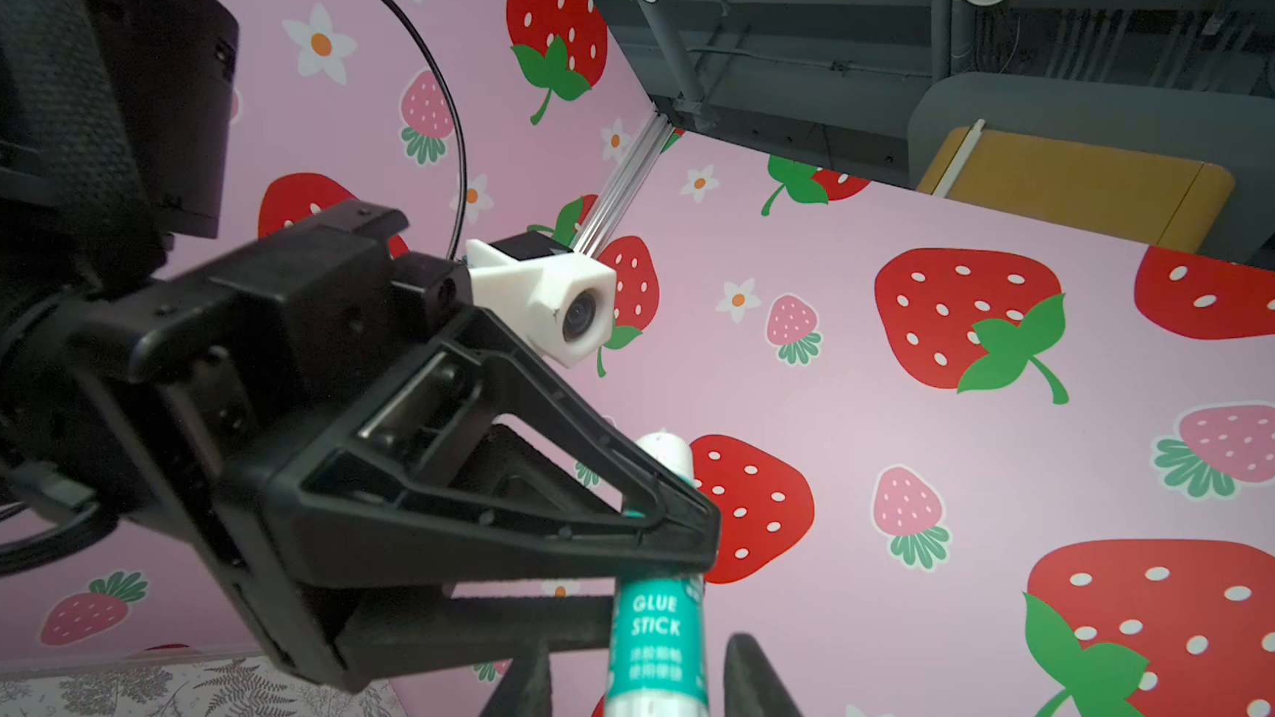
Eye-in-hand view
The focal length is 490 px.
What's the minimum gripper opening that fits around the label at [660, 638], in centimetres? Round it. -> My estimate is 2cm.
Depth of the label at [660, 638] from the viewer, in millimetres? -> 96mm or so.
